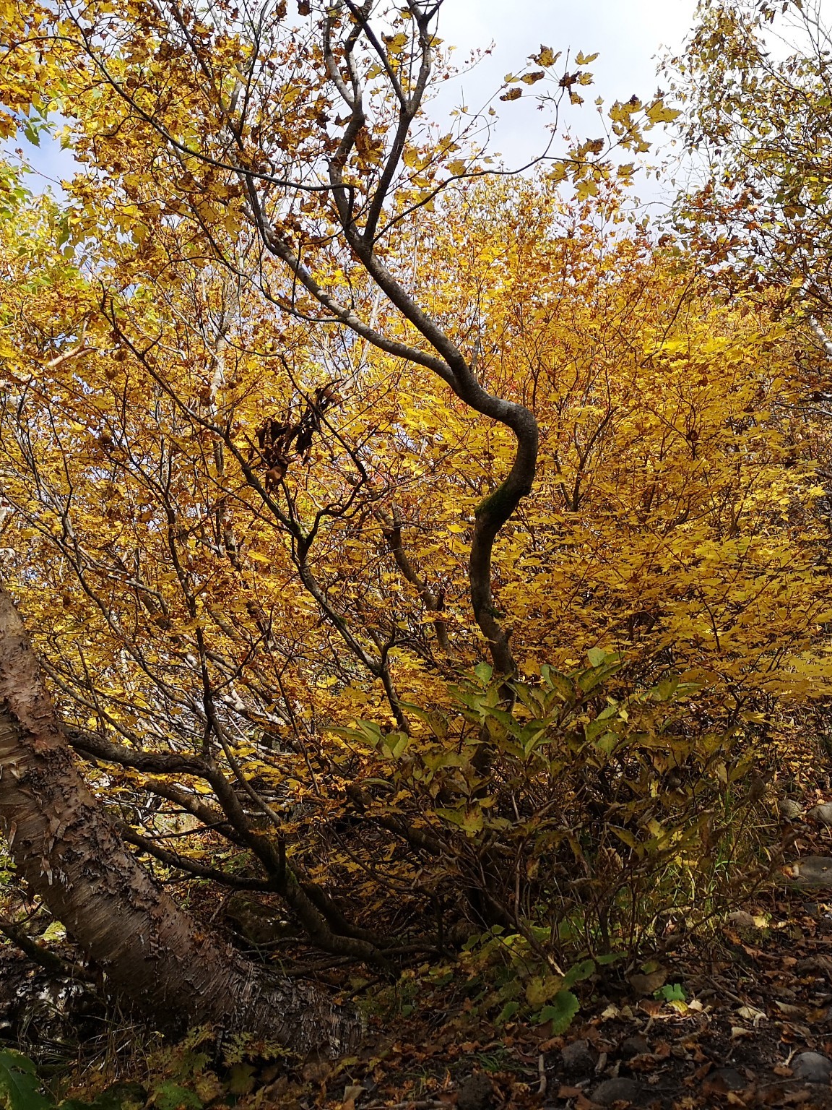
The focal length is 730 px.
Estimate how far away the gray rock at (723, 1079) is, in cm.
255.7
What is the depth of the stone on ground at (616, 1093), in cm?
256.4
